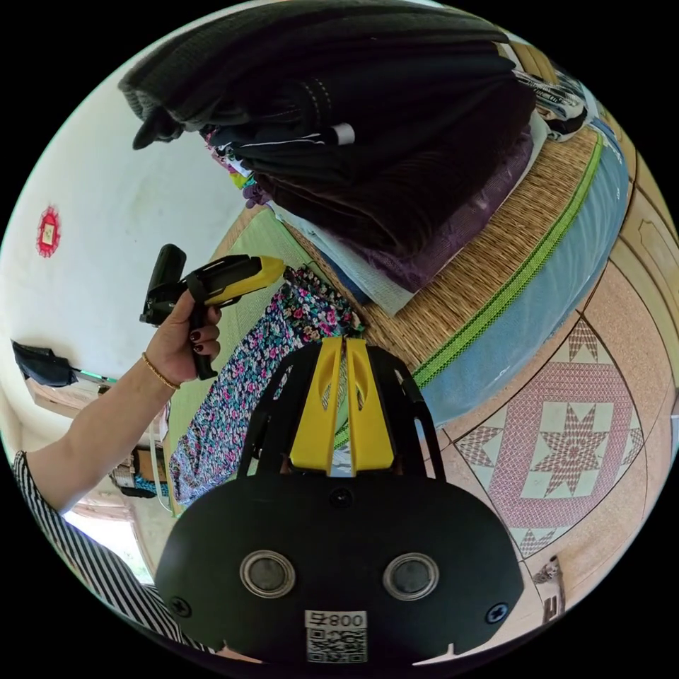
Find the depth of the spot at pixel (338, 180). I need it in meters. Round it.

About 0.08 meters.

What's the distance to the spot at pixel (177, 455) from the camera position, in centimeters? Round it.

About 44 centimeters.

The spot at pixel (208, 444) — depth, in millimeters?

About 302 millimeters.

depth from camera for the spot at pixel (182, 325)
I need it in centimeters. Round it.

About 15 centimeters.

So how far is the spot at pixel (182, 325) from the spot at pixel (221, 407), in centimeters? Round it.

About 19 centimeters.

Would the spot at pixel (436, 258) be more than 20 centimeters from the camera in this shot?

No.

